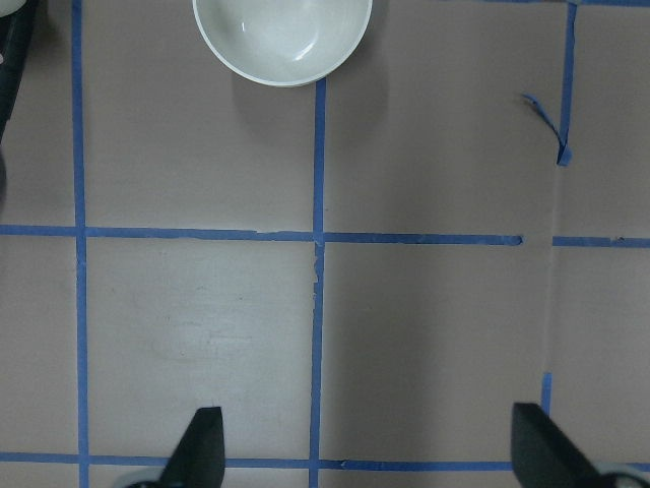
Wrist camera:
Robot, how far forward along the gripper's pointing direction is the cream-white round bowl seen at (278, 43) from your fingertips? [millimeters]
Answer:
323 mm
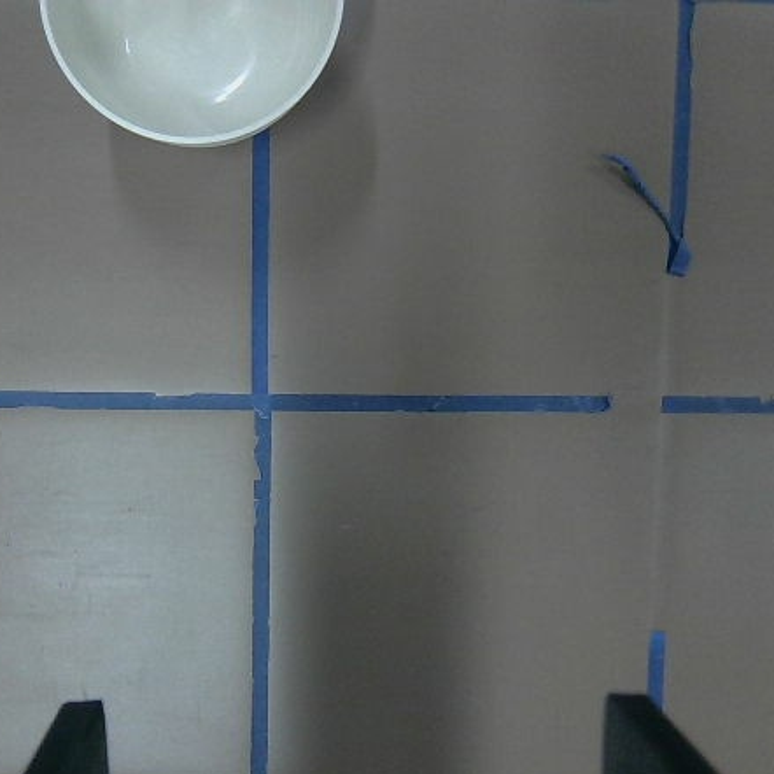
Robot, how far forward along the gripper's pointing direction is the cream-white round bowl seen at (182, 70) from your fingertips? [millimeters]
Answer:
330 mm
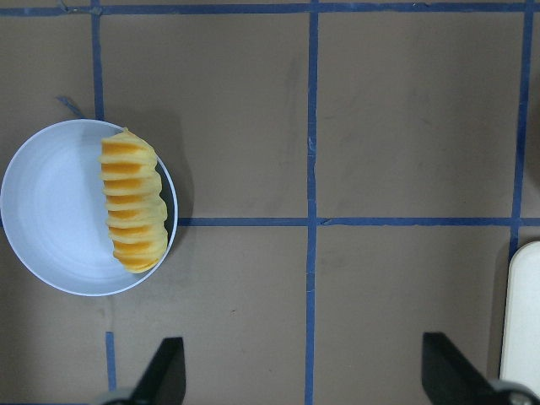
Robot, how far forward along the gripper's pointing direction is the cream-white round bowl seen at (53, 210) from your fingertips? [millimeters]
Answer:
305 mm
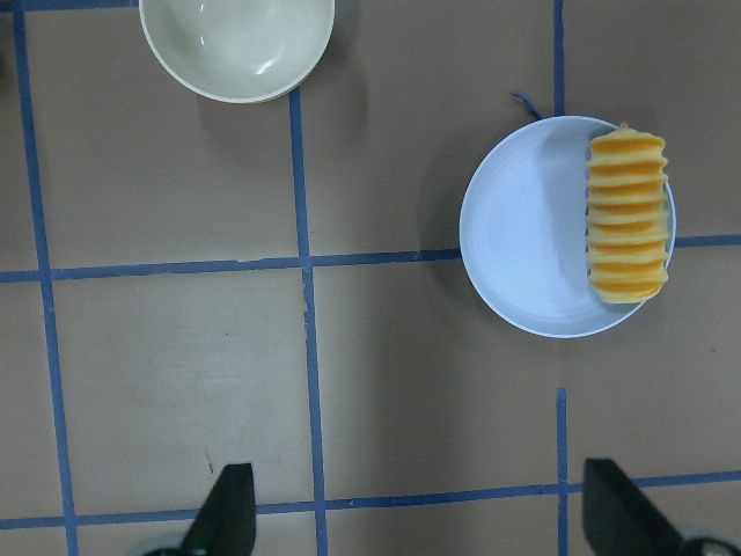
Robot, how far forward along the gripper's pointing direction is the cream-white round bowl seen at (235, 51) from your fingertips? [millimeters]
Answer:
345 mm
